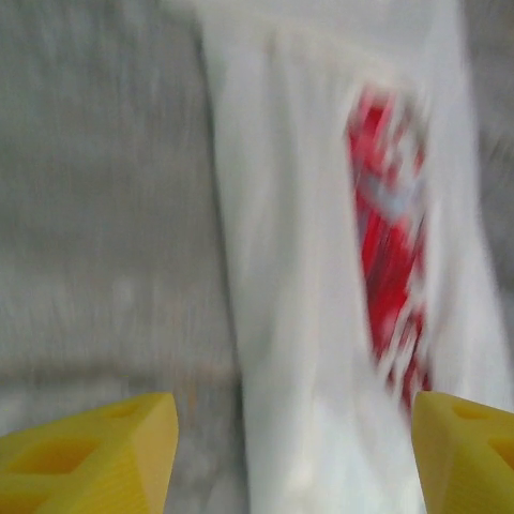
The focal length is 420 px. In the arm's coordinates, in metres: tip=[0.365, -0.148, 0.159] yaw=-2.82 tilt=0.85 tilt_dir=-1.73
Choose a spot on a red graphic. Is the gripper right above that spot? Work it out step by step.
Red graphic: at (383, 134)
Where the gripper would land: (166, 395)
Gap right in the picture: about 0.147 m
Gap up in the picture: about 0.187 m
Picture right, in the arm's axes = (cos(yaw), sin(yaw)) = (cos(-2.82), sin(-2.82)) = (-0.949, -0.316)
Picture up, in the arm's axes = (-sin(yaw), cos(yaw)) = (0.316, -0.949)
Move = gap right * picture right + gap up * picture up = 0.147 * (-0.949, -0.316) + 0.187 * (0.316, -0.949) = (-0.080, -0.224) m
Target = tip + move = (0.365, -0.148) + (-0.080, -0.224) = (0.285, -0.372) m
Length of the move = sqrt((-0.080)^2 + (-0.224)^2) = 0.238 m
Lined up (within 0.02 m)? 0.238 >= 0.02, so no
